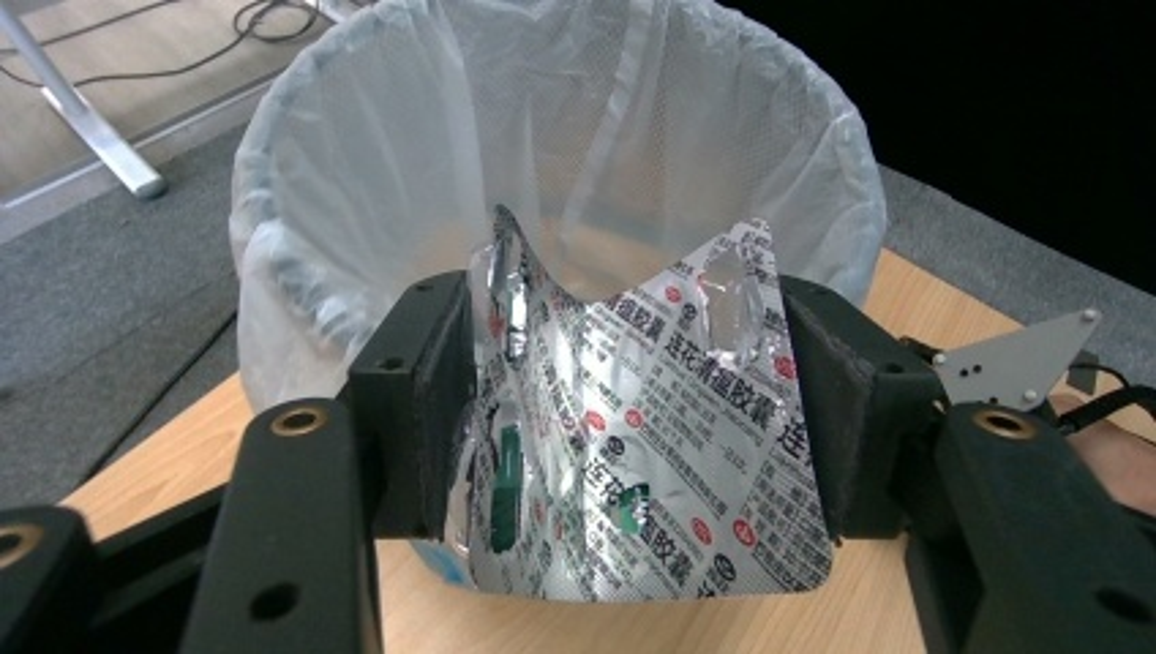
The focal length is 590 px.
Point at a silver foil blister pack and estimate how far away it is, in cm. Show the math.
Pixel: (636, 497)
Opposite edges: (474, 400), (804, 418)
Size in pixels = √((804 − 474)² + (418 − 400)²) = 330 px
Real size ≈ 5.1 cm
Depth = focal length × real size ÷ size in pixels = 590 × 5.1 ÷ 330 = 9.1 cm
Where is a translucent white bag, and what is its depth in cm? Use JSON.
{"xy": [628, 115], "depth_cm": 33.0}
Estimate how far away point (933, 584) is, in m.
0.070
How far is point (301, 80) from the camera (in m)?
0.231
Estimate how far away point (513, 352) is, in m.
0.097
